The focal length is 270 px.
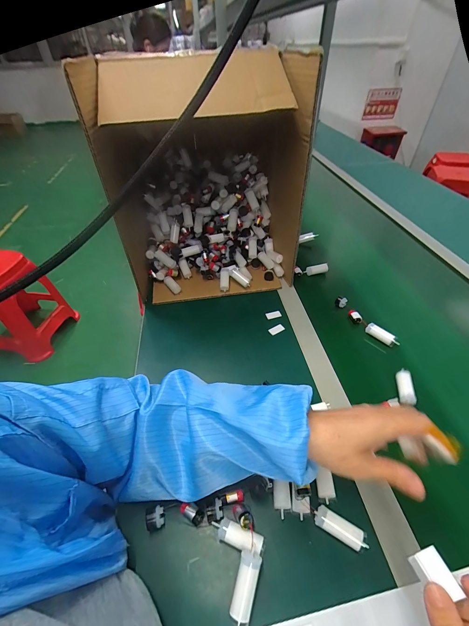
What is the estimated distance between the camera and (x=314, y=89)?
390 mm

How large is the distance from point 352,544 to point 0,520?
0.323 m

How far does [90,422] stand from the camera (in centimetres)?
26.2

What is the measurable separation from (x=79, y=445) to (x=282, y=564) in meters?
0.252

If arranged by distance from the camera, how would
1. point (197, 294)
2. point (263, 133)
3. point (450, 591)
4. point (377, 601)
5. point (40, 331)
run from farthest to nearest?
1. point (40, 331)
2. point (263, 133)
3. point (197, 294)
4. point (377, 601)
5. point (450, 591)

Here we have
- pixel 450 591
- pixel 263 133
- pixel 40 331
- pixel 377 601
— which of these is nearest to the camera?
pixel 450 591

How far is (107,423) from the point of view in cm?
28.8

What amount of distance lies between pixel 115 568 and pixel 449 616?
265 mm

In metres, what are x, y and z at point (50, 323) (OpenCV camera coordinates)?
(-0.961, 0.057, 1.422)

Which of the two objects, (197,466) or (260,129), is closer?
(197,466)

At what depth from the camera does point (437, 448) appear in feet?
0.820

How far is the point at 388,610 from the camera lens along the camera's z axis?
0.264 meters

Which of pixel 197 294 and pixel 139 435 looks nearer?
pixel 139 435

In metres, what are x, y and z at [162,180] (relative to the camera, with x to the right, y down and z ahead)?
(-0.186, -0.338, 0.696)

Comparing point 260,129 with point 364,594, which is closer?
point 364,594

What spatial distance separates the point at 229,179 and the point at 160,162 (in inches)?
7.13

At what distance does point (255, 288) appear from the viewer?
0.614 m

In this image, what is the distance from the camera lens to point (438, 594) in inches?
7.94

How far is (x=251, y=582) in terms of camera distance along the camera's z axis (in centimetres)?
26.2

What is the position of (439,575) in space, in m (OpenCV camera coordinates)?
(0.158, 0.203, 0.210)

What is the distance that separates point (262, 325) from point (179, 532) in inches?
13.37

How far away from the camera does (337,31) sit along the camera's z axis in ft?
6.281

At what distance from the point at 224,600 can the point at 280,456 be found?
168mm
